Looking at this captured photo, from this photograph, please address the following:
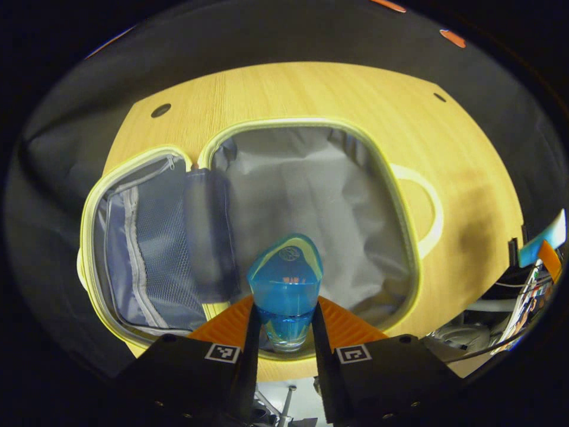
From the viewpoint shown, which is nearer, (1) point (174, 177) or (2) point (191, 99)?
(1) point (174, 177)

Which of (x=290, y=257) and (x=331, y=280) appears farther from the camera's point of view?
(x=331, y=280)

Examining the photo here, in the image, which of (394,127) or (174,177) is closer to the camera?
(174,177)

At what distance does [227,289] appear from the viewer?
17.0cm

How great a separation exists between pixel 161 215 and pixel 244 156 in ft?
0.504

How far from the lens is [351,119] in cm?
31.8

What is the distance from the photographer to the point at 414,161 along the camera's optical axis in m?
0.290

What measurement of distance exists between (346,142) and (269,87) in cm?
26.6

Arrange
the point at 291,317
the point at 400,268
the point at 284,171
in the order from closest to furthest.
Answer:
the point at 291,317 < the point at 400,268 < the point at 284,171

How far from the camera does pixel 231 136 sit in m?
0.225

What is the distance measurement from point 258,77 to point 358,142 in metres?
0.353

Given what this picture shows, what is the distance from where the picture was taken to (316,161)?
0.276 m

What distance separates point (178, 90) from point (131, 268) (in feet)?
1.663

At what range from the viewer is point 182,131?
309mm

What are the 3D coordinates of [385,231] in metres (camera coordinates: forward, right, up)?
(0.216, 0.129, -0.026)

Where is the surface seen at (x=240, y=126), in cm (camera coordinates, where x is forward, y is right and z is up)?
(22.0, -5.8, 13.0)

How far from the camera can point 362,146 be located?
0.765 ft

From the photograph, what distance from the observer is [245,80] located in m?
0.358

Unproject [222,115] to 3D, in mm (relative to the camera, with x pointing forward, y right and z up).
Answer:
(320, -125, 224)

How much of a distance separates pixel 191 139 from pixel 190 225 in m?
0.226

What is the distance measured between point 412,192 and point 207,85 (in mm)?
548

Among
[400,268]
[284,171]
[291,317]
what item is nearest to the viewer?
[291,317]

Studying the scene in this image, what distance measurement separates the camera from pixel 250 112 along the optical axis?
32.1cm
